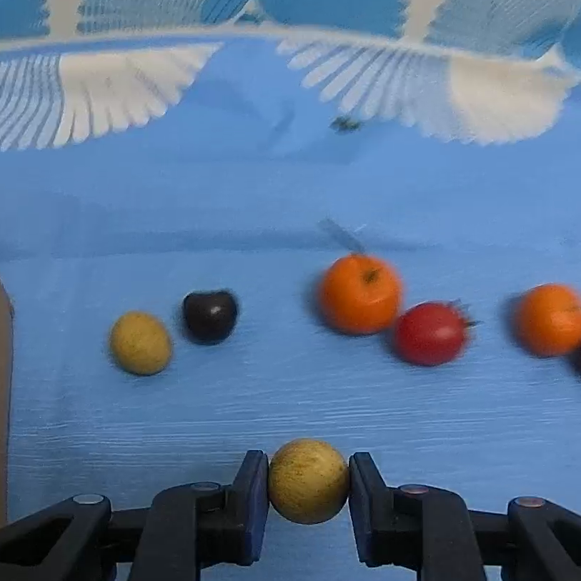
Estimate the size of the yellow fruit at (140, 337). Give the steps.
True size ≈ 2.8 cm
Edge pixels: (140, 311), (140, 376)
Apparent size = 376 - 311 = 65 px
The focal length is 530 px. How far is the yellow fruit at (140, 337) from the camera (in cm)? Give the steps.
Distance from the camera = focal length * true size / apparent size = 530 * 2.8 / 65 = 22.8 cm
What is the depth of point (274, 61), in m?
0.356
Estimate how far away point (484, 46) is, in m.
0.422
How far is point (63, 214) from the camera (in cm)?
27.7
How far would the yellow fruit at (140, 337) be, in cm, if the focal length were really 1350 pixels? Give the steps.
Distance from the camera = focal length * true size / apparent size = 1350 * 2.8 / 65 = 58.2 cm
